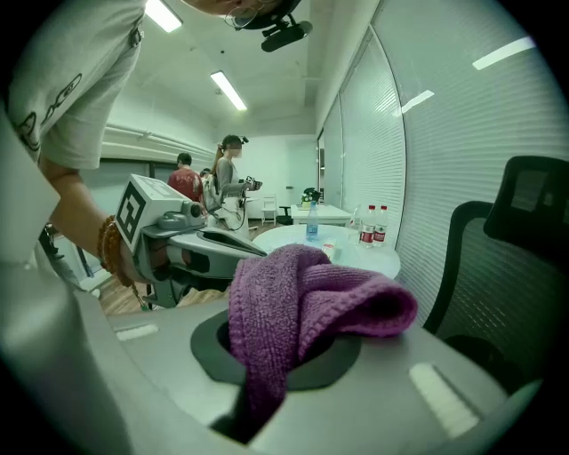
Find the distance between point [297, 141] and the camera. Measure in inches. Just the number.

119.6

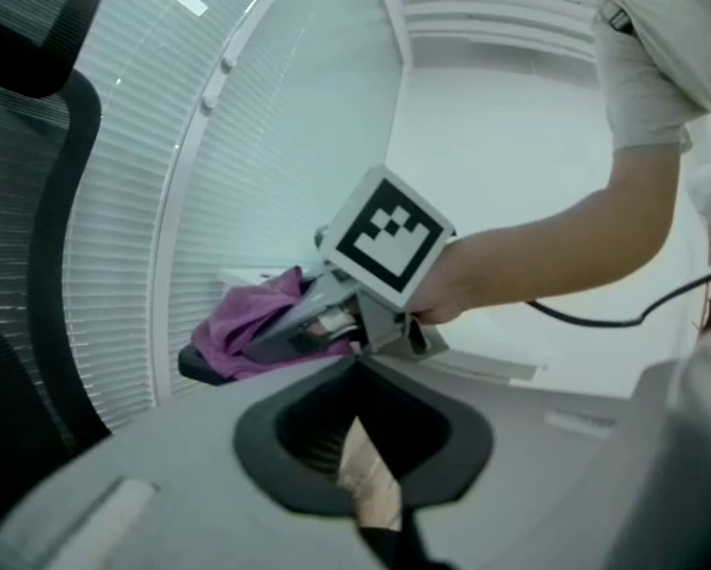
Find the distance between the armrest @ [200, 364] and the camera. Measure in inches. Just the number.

5.8

